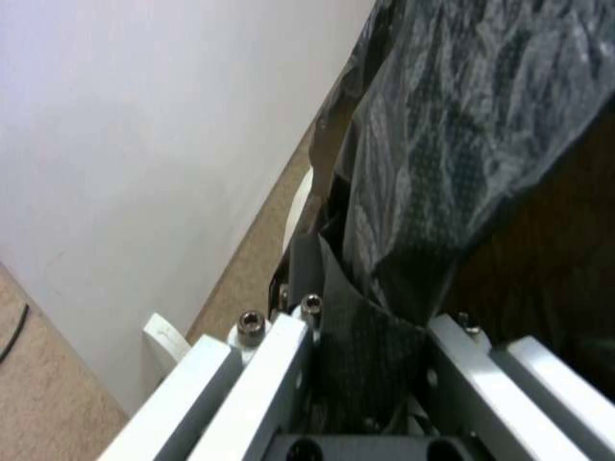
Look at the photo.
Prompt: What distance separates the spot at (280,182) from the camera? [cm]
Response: Close to 70.3 cm.

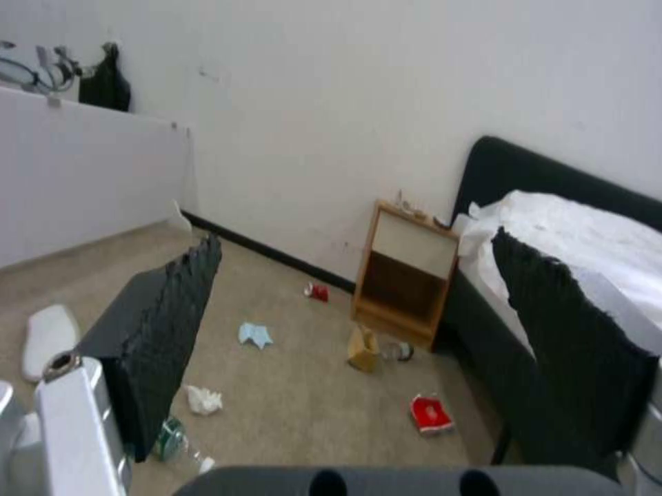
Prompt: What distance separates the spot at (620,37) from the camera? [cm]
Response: Close to 156.6 cm.

